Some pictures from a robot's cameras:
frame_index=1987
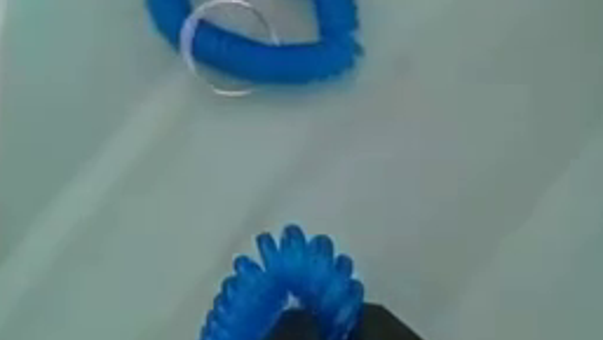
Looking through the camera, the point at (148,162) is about 19 centimeters away.
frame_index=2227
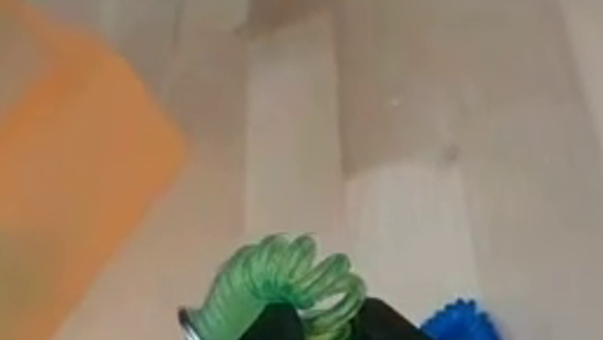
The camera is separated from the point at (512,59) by 30 centimeters.
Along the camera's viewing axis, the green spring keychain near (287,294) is 11 centimeters out.
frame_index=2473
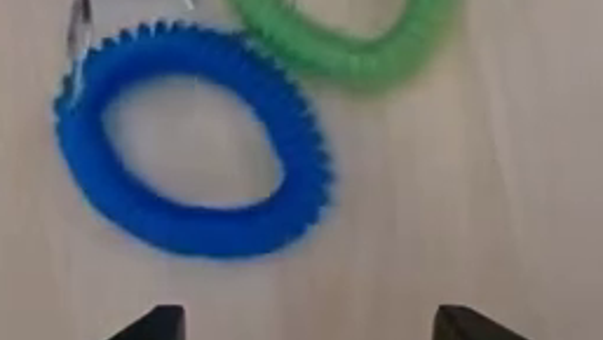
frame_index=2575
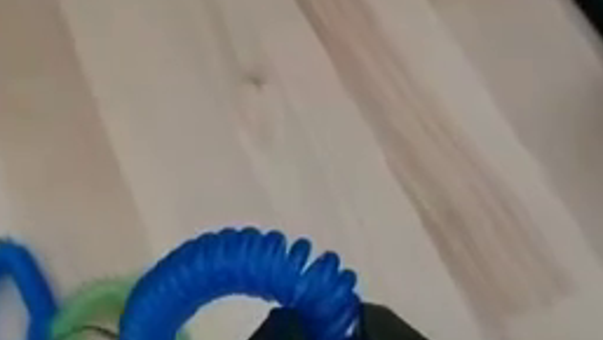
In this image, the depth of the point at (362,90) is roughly 30 centimeters.
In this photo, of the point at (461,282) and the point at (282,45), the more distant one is the point at (282,45).
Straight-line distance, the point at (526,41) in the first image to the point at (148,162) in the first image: 10 centimeters.
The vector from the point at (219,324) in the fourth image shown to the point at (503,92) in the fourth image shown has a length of 14 centimeters.
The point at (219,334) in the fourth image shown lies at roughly 26 centimeters from the camera.
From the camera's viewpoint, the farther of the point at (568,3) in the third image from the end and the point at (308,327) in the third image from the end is the point at (568,3) in the third image from the end.
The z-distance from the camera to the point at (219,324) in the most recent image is 26 centimeters.
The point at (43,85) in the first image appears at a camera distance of 20 centimeters.
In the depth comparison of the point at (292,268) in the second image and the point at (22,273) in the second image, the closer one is the point at (292,268) in the second image.
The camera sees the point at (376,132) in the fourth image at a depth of 29 centimeters.
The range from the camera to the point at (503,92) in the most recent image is 30 centimeters.
